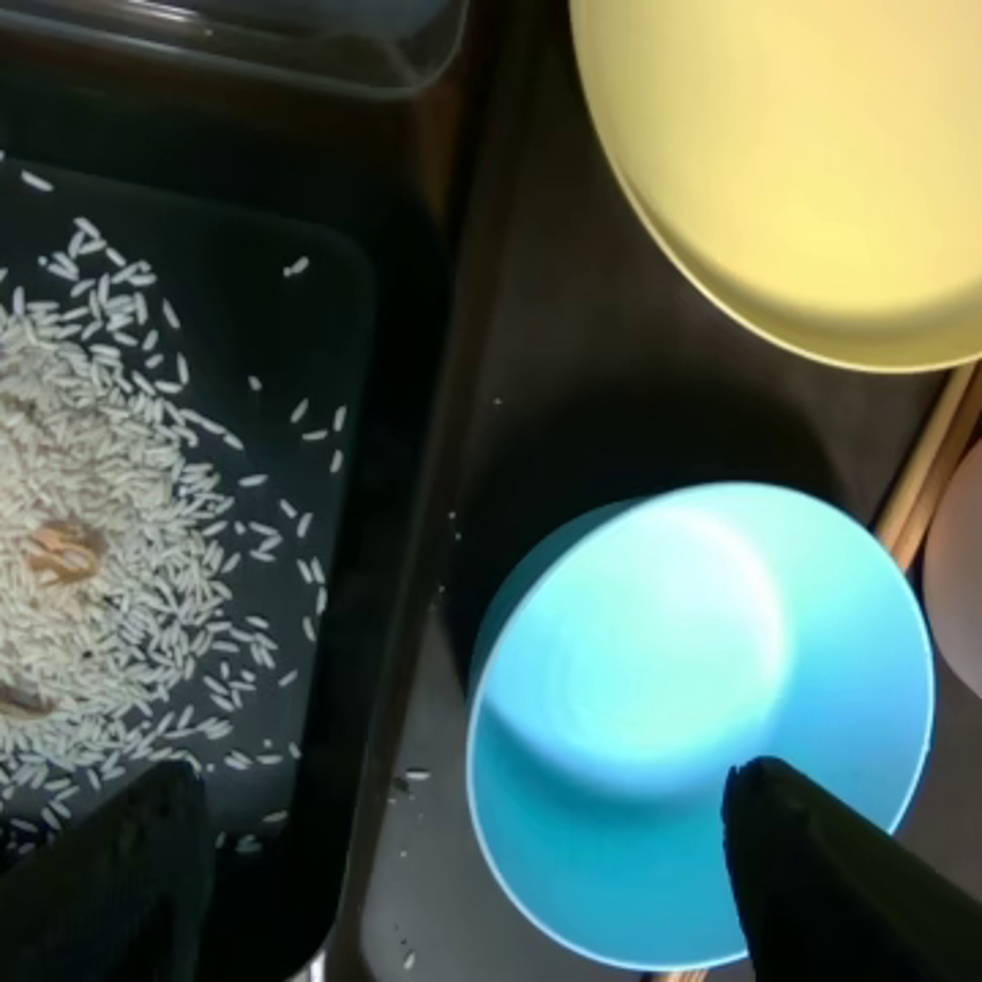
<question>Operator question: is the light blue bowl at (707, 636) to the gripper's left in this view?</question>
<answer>No</answer>
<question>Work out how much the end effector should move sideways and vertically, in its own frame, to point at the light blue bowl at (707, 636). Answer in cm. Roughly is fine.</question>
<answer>Right: 7 cm / down: 8 cm</answer>
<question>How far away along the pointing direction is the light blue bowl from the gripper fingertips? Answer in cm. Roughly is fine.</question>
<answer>14 cm</answer>
